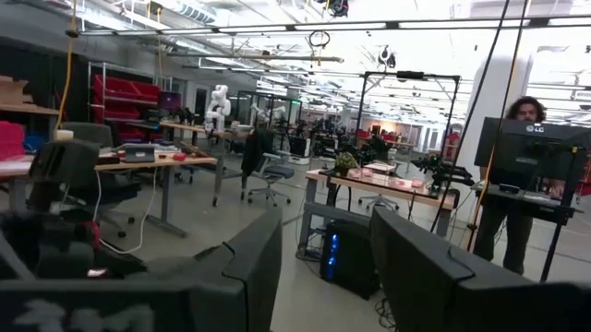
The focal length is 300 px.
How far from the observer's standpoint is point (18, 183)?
1956 millimetres

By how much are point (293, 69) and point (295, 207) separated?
8.447 feet

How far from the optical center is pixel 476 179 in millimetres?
2524

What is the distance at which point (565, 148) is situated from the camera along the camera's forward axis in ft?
6.156

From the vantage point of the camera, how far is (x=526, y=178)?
2022mm

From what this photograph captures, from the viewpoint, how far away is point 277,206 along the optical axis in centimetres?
405.4

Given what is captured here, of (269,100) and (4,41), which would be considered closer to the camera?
(4,41)

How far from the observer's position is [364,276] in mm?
2328

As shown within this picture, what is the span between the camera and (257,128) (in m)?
4.095

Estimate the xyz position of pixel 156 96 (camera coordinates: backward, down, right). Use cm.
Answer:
(-481.9, -116.4, -228.4)

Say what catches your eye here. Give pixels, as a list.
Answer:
- person (517,231)

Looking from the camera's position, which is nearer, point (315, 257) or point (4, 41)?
point (315, 257)

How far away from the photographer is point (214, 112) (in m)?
3.675

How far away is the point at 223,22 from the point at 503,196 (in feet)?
14.813

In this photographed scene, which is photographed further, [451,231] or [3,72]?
[3,72]

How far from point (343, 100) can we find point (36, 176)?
17.407 feet

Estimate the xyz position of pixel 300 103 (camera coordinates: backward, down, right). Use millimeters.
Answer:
(-5438, -1169, 67)

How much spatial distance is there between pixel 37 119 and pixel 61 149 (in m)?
4.574
